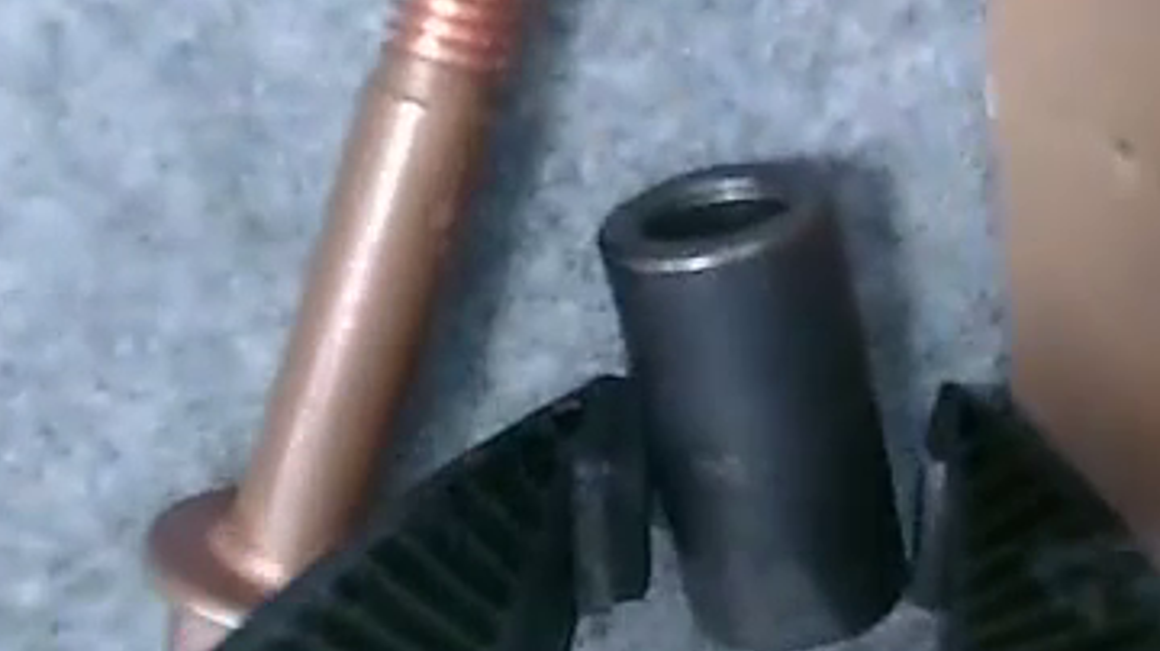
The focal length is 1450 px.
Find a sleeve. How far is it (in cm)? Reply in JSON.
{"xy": [736, 336], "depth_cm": 9.7}
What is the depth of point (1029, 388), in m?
0.112
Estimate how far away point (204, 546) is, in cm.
10.2
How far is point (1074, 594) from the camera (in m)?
0.093
